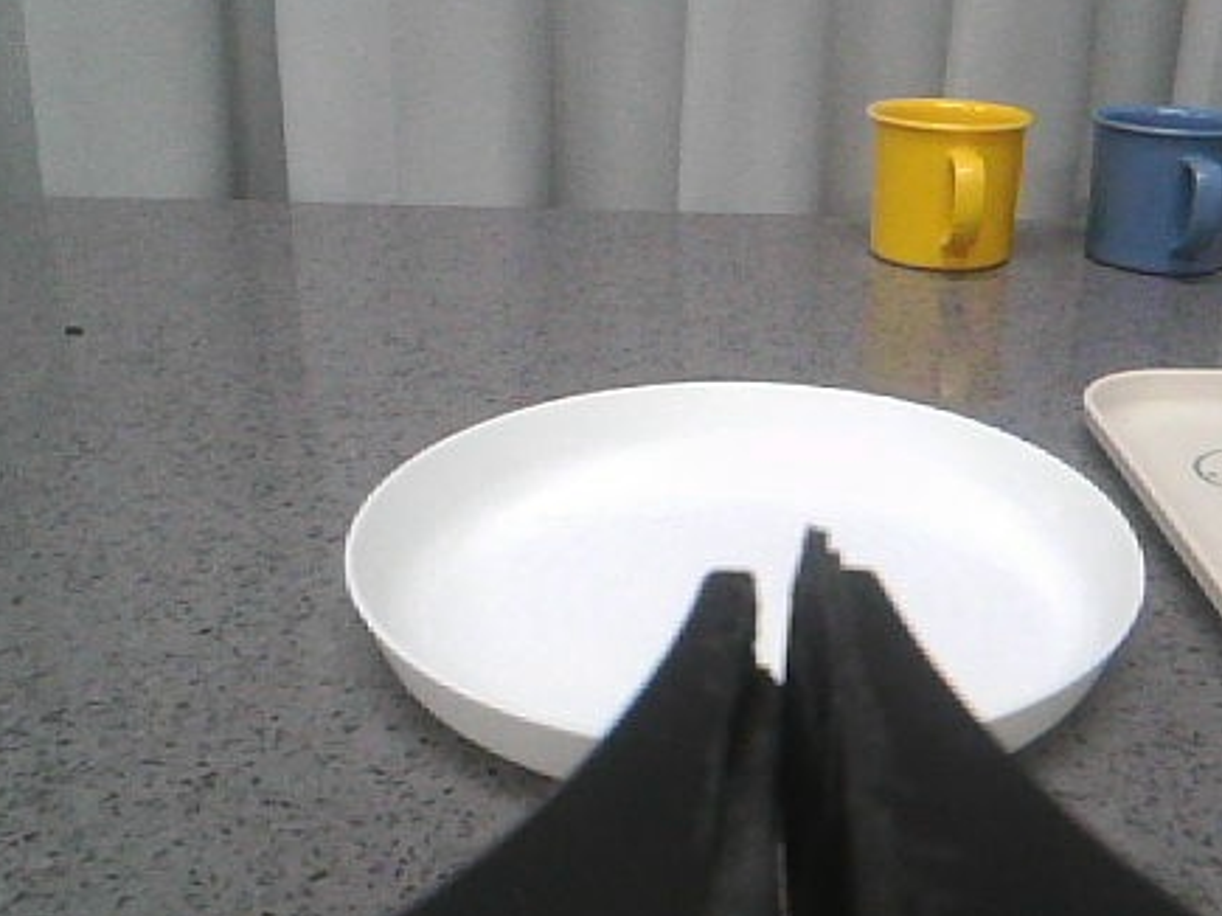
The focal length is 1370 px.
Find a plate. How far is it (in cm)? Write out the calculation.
Location: (529, 557)
Edges: (353, 595), (1138, 547)
Size in the image = √((1138 − 353)² + (595 − 547)²) = 786 px
True size ≈ 17.9 cm
Depth = focal length × true size / size in the image = 1370 × 17.9 / 786 = 31.2 cm
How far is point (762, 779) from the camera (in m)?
0.097
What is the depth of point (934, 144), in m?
0.600
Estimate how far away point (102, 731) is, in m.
0.275
